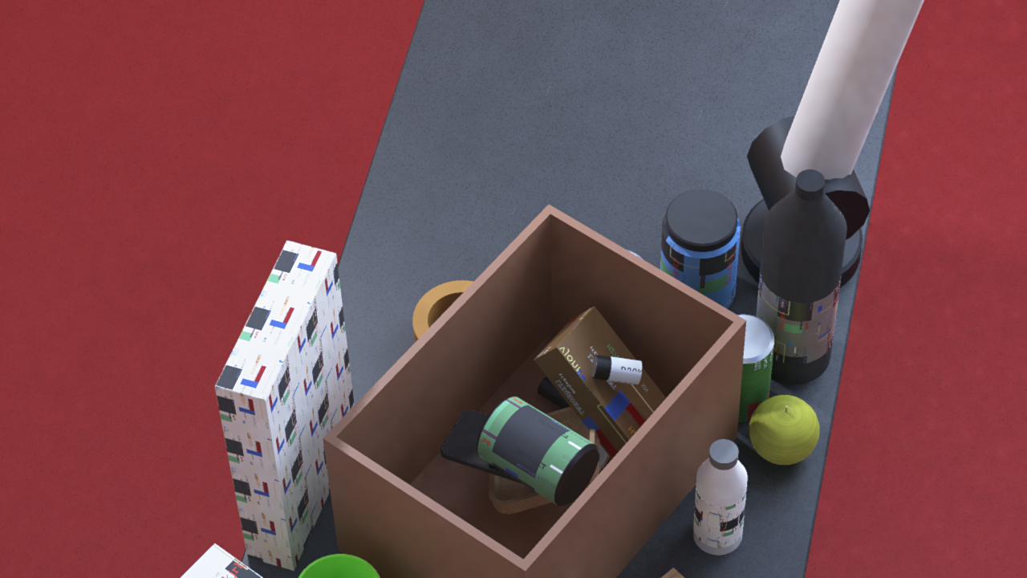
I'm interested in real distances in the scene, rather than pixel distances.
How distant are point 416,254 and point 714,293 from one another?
36.1cm

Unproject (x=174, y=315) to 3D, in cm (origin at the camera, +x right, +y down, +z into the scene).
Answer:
(-53.3, 4.2, 422.4)

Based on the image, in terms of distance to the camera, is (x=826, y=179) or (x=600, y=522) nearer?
(x=600, y=522)

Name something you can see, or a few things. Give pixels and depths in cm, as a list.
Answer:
- jar [702,244]: 297.3 cm
- can [537,450]: 275.6 cm

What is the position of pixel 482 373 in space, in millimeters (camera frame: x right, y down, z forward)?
(-34, 94, 2968)

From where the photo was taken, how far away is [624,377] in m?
2.865

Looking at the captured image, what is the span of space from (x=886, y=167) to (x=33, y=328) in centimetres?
139.5

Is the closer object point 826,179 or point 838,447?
point 826,179

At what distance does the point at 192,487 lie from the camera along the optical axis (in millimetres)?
4031

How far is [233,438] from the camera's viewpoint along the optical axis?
271.4 centimetres

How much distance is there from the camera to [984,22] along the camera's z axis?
14.956 feet

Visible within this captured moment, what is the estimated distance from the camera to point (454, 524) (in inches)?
105.04

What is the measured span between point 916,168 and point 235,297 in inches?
44.20

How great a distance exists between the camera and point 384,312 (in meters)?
3.099

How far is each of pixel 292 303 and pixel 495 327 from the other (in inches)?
12.09

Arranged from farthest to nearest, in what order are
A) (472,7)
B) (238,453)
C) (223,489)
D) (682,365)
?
(223,489) → (472,7) → (682,365) → (238,453)

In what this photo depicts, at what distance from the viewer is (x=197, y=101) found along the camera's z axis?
14.729ft

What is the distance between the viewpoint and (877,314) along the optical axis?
4.198 m
